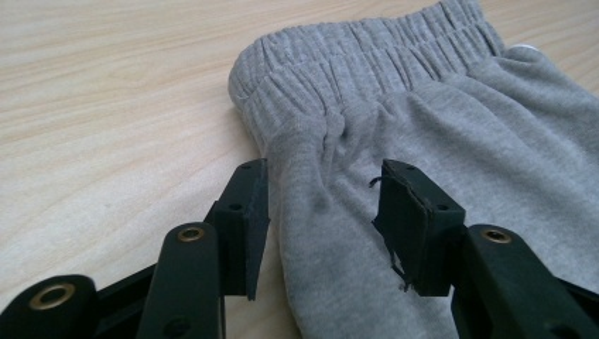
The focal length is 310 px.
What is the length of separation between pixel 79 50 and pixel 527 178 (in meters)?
0.229

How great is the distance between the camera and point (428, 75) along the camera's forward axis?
0.174 metres

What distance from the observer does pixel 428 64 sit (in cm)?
17.7

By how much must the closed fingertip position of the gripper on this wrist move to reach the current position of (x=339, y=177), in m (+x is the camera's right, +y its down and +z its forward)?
(0.008, -0.004, 0.018)

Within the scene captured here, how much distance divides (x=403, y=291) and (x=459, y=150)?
0.278 ft

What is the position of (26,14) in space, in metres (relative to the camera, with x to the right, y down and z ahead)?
(-0.140, -0.079, 0.156)

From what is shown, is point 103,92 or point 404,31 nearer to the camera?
point 103,92

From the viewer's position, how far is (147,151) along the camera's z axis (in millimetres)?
136

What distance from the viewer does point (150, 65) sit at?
0.158 metres

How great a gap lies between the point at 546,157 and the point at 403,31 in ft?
0.339

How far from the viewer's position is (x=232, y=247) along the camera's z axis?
7.5 centimetres

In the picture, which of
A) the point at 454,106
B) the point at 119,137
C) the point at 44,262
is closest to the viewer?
the point at 44,262

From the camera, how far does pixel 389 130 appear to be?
150 mm

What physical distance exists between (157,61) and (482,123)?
0.172 metres

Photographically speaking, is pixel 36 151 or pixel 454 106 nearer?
pixel 36 151

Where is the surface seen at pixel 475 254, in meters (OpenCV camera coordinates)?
(0.037, 0.018, 0.065)

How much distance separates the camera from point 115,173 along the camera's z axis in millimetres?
128

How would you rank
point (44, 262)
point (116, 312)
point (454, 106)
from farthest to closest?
point (454, 106) > point (44, 262) > point (116, 312)

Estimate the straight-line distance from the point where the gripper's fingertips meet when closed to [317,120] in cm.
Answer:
3.1

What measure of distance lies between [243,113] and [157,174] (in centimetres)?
4.6

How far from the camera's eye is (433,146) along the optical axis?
155 mm

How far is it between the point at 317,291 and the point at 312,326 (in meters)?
0.010

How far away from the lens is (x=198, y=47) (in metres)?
0.171

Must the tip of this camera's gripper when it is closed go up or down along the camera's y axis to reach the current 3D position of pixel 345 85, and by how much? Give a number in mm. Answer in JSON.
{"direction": "up", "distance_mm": 49}

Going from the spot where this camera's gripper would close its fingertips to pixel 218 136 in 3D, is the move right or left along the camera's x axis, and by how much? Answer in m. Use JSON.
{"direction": "left", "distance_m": 0.049}

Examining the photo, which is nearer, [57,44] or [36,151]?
[36,151]

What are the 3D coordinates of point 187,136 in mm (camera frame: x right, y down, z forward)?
(-53, -16, 144)
